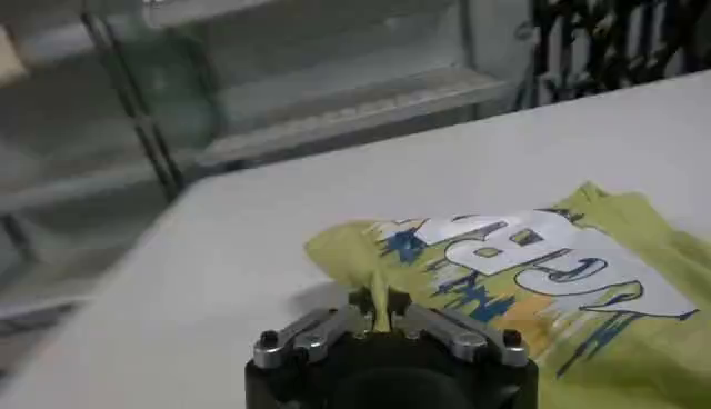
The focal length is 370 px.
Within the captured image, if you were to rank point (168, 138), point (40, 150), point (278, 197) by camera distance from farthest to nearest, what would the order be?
point (40, 150), point (168, 138), point (278, 197)

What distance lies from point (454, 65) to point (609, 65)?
476 mm

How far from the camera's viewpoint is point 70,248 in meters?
1.52

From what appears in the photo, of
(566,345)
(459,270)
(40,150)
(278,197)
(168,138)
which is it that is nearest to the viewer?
(566,345)

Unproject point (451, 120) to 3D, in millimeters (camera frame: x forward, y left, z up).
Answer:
(1375, -356, 332)

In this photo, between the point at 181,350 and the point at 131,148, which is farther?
the point at 131,148

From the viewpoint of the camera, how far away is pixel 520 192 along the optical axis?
0.37 meters

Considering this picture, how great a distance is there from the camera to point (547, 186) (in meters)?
0.37

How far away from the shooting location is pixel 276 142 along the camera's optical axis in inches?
40.76

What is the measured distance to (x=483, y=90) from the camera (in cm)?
99.5

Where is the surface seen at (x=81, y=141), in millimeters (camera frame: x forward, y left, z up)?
(1356, 1026, 251)

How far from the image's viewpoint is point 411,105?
1.01 m

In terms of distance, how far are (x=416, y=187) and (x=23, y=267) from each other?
183.3cm

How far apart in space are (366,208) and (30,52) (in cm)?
106.9

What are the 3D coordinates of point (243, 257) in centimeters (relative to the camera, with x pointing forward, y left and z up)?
(38.4, 11.8, -5.0)

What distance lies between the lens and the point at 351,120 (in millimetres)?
1019

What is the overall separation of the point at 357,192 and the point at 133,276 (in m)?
0.27

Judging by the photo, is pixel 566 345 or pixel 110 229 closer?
pixel 566 345

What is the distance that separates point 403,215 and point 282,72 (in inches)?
42.88

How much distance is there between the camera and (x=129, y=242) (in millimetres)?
1510

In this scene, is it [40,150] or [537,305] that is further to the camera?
[40,150]

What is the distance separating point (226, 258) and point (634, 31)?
1.37 m

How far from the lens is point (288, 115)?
1.23 m
